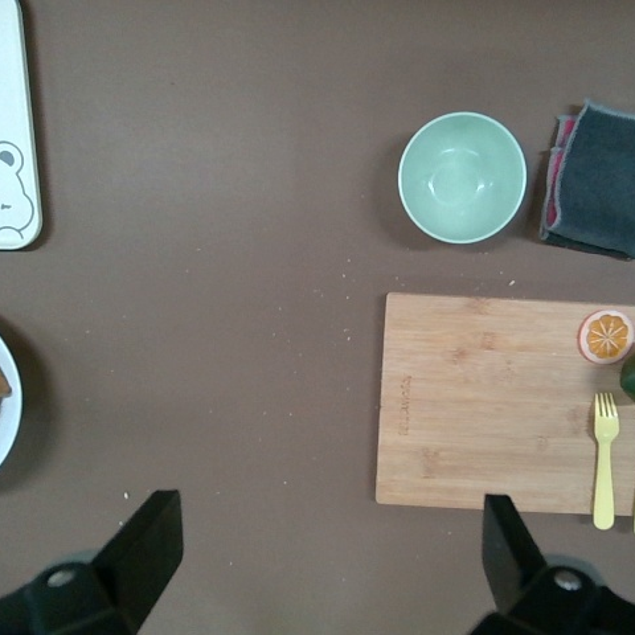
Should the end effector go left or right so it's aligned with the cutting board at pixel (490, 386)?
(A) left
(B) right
B
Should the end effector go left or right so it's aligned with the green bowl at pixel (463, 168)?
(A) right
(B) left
A
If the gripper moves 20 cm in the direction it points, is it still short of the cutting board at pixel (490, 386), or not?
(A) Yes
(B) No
A
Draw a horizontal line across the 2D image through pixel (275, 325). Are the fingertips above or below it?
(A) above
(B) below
B
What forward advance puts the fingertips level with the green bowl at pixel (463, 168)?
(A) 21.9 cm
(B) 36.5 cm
B
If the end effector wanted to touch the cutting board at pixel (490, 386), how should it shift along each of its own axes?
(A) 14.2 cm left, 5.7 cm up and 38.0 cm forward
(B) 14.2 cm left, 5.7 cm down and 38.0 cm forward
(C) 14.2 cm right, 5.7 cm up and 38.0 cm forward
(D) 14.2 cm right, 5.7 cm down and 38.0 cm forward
D
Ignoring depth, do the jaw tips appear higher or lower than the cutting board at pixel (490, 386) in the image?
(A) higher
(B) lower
B
